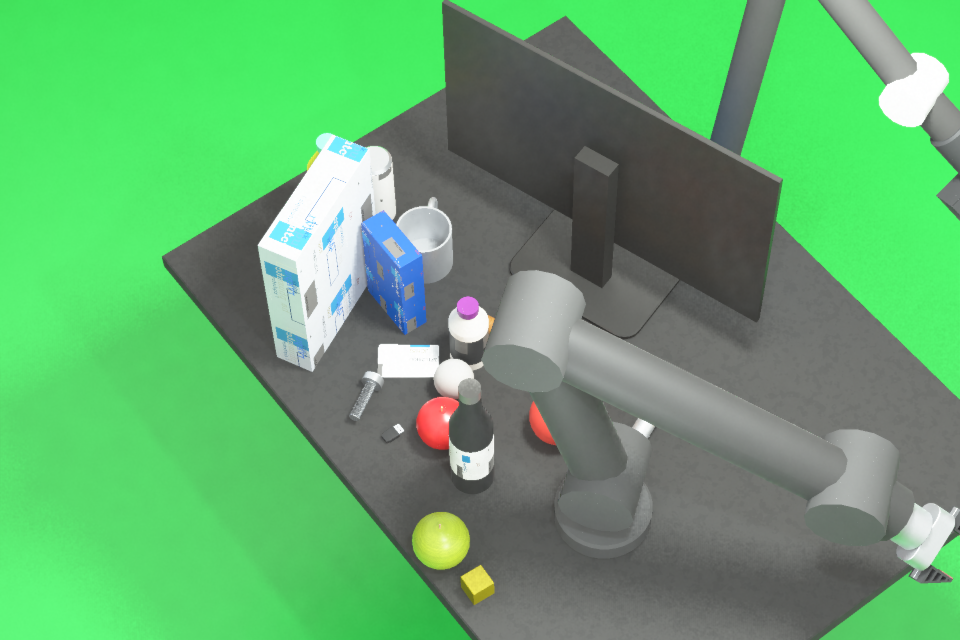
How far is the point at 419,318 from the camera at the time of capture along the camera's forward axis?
314.5 cm

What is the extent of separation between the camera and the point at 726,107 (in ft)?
9.668

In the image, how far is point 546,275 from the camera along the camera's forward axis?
2.635m

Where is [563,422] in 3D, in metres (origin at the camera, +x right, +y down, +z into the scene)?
(0.104, 0.127, 2.734)

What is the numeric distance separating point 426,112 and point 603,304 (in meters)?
0.445

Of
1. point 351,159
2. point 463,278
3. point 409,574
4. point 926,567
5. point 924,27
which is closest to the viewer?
point 926,567

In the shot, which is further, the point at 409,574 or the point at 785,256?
the point at 409,574

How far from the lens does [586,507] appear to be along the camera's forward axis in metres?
2.865

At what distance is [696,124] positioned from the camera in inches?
166.86

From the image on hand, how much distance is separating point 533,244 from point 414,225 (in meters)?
0.177

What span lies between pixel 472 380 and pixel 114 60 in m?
1.767

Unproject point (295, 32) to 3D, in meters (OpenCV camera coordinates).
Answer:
(-0.367, -0.572, 4.378)

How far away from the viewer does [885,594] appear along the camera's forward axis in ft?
12.113

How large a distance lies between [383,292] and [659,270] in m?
0.404

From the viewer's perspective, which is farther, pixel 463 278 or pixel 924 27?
pixel 924 27

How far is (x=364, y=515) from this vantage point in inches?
149.12

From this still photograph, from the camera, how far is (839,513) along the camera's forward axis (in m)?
2.695
